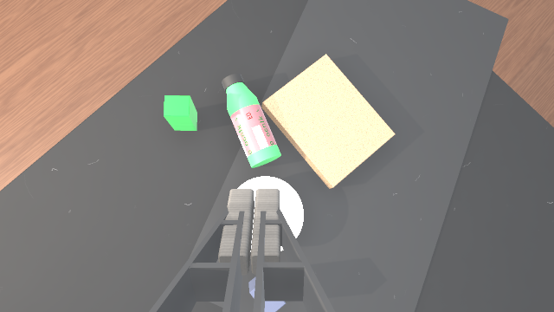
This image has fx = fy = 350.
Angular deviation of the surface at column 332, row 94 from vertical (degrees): 90
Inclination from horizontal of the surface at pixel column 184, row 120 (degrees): 89
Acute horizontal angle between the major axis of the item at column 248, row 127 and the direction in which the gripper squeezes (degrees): 67
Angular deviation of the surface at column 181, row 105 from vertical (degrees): 90
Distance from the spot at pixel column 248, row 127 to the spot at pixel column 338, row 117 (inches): 5
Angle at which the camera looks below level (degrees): 79
